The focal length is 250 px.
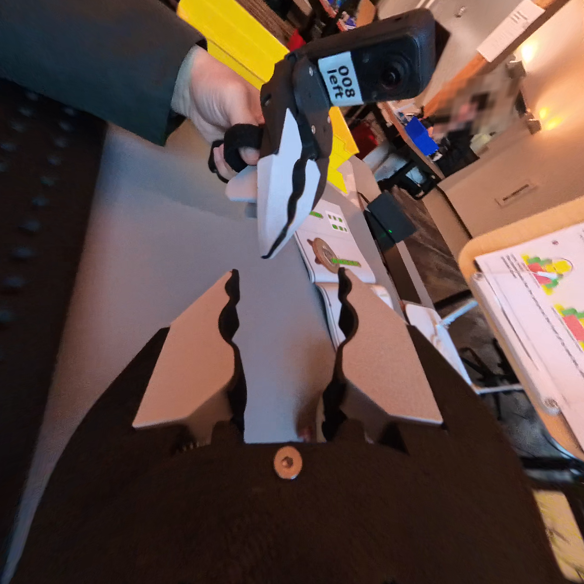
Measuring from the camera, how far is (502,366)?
202.9cm

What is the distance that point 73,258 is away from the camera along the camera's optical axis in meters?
0.178

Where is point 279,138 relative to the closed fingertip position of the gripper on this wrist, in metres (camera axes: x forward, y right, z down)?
(0.007, -0.007, -0.087)

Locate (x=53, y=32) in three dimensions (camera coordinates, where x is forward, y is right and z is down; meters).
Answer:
(0.181, -0.176, -0.191)

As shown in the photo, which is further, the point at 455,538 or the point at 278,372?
the point at 278,372

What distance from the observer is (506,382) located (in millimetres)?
2087

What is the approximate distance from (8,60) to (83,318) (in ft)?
0.668

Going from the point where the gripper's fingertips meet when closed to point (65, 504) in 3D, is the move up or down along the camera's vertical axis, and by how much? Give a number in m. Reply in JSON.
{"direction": "down", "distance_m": 0.055}

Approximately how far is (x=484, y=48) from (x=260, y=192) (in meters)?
3.948

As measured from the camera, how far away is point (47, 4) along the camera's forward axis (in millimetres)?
175

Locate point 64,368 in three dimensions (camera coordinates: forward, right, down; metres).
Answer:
(0.158, -0.147, 0.049)

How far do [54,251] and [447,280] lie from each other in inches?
158.20

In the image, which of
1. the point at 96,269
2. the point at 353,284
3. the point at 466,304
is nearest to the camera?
the point at 353,284

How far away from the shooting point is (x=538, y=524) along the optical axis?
0.045 m

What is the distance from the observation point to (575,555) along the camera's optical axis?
9.08 inches

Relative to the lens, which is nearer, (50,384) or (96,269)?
(50,384)

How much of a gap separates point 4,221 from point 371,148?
388.3 centimetres

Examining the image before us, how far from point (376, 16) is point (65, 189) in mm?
3894

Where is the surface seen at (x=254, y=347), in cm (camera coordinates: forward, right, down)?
(25.0, -3.8, 5.7)

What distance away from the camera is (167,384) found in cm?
7.1

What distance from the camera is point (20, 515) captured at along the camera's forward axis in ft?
0.410

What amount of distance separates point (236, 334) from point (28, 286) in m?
0.150

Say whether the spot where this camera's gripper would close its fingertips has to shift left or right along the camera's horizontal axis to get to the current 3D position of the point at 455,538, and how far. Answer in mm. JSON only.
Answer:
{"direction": "right", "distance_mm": 29}

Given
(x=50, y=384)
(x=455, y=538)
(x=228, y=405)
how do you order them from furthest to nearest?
(x=50, y=384) > (x=228, y=405) > (x=455, y=538)

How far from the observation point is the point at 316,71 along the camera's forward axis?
198 millimetres

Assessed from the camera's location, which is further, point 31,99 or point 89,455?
point 31,99

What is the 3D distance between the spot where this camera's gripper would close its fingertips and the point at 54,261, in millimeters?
159
